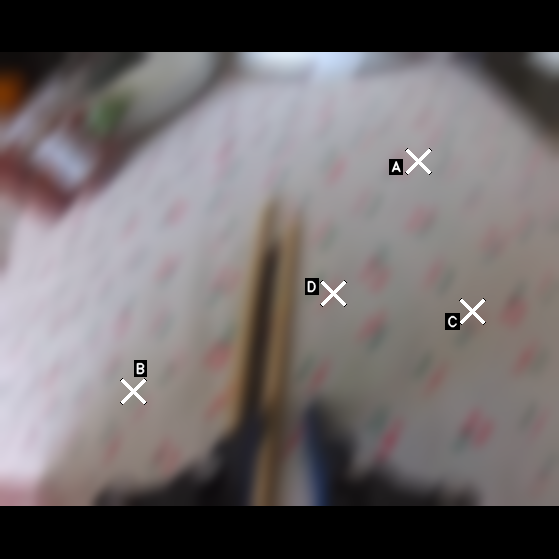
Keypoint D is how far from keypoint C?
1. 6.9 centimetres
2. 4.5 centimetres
1
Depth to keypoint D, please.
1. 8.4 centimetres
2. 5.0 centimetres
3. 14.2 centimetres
3
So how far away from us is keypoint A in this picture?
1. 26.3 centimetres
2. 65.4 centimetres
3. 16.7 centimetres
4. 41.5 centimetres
3
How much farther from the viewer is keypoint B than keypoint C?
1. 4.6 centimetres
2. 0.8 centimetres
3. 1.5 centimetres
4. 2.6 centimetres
4
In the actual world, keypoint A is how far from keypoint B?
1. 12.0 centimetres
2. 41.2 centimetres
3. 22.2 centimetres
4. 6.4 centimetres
3
